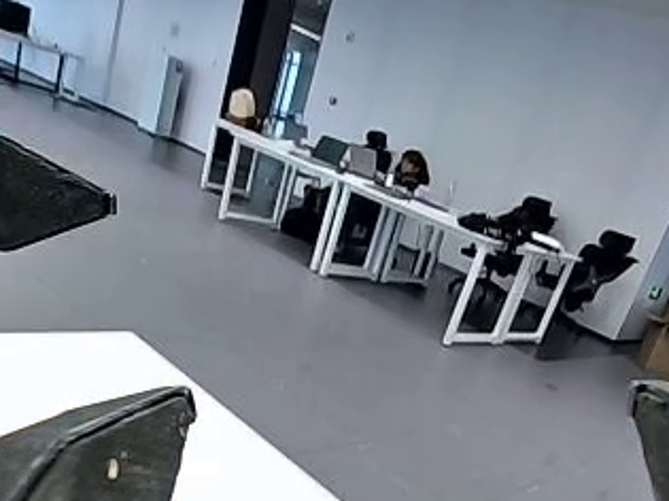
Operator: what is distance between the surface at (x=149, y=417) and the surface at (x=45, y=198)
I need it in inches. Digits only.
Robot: 4.1
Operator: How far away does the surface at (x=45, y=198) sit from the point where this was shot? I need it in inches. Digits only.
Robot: 6.9
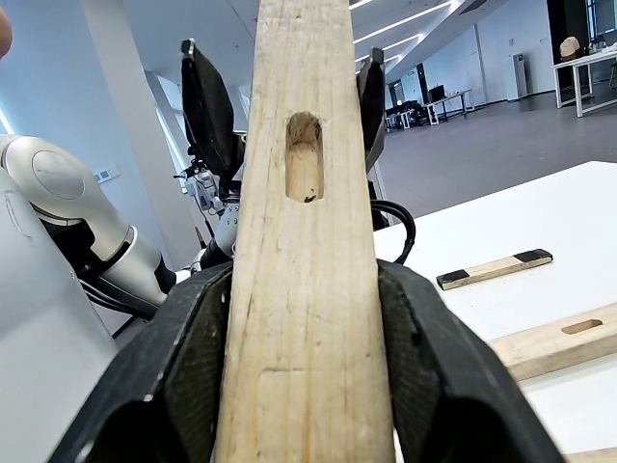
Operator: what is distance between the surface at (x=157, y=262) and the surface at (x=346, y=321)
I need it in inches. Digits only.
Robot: 13.7
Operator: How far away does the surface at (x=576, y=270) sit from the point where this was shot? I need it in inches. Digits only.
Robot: 13.8
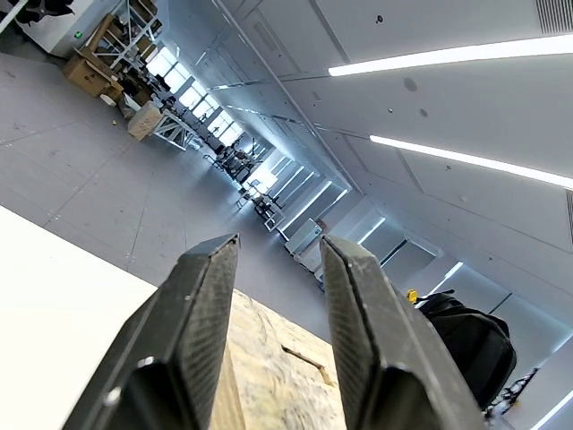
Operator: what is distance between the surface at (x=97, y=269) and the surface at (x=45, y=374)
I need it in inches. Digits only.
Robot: 7.3
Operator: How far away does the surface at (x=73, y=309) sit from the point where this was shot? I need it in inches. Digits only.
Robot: 13.3
